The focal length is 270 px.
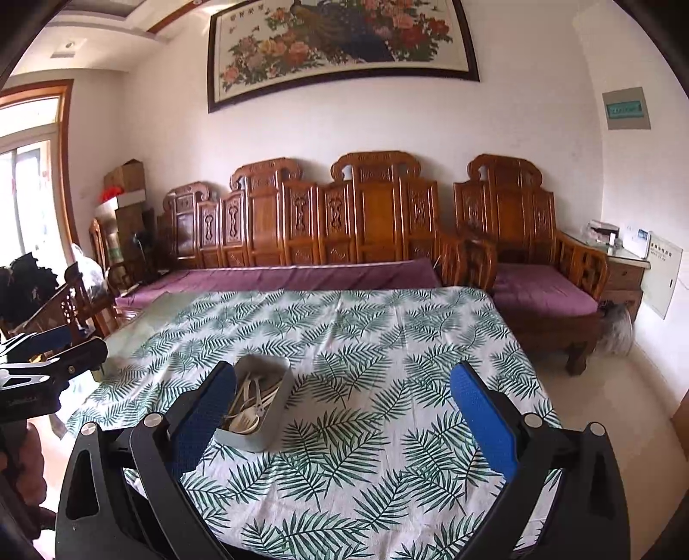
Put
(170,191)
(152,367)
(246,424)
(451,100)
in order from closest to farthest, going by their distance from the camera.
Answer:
(246,424)
(152,367)
(451,100)
(170,191)

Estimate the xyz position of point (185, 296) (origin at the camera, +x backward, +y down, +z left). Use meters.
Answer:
(-1.018, 0.025, 0.693)

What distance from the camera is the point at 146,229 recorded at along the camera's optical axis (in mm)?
1784

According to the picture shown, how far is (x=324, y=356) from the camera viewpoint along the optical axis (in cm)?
61.6

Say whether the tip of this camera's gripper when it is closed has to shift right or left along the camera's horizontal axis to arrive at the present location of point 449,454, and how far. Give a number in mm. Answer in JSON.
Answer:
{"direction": "right", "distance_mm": 170}

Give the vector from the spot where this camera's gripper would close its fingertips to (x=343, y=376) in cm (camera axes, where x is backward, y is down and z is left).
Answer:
(-42.0, 14.7, 0.0)

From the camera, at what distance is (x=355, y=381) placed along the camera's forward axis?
20.96 inches

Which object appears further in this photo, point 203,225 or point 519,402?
point 203,225

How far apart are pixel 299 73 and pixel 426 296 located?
5.062 feet

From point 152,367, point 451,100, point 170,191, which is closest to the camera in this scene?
point 152,367

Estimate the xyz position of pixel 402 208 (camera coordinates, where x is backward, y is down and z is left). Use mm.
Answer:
(-1438, -468, -339)

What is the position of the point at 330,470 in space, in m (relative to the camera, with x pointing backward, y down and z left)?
(-0.345, 0.280, 0.019)

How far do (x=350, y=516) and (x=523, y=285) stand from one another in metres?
1.174

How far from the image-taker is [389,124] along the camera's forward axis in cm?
132.8

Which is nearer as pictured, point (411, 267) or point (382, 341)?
point (382, 341)

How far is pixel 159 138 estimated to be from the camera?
154.1 cm

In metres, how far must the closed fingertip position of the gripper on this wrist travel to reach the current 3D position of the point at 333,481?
0.320

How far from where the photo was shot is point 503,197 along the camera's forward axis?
129.9 cm

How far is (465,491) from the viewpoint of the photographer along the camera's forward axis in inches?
10.83

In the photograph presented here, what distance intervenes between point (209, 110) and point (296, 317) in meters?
1.709

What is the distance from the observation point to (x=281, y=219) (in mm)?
1582

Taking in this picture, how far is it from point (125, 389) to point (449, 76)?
2.059m

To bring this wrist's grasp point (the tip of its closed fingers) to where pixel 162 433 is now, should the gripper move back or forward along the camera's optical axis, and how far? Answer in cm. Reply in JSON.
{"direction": "back", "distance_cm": 6.8}

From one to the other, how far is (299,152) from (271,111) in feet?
1.197

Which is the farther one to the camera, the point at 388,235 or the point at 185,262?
the point at 185,262

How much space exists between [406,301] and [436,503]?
62.8 centimetres

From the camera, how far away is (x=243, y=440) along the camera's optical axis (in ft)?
1.178
